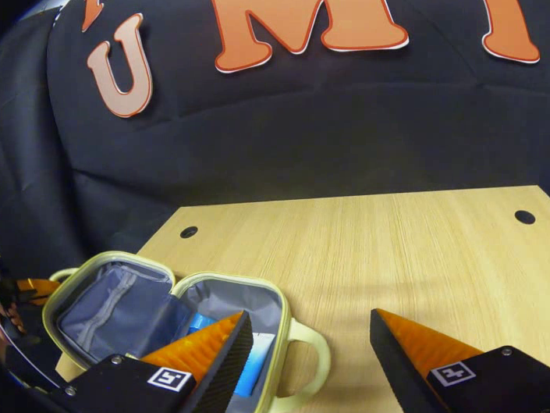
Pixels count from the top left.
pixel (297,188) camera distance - 0.572 metres
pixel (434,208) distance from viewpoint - 0.441 metres
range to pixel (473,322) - 0.222 metres
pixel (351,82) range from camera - 0.355 metres
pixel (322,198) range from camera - 0.577 metres
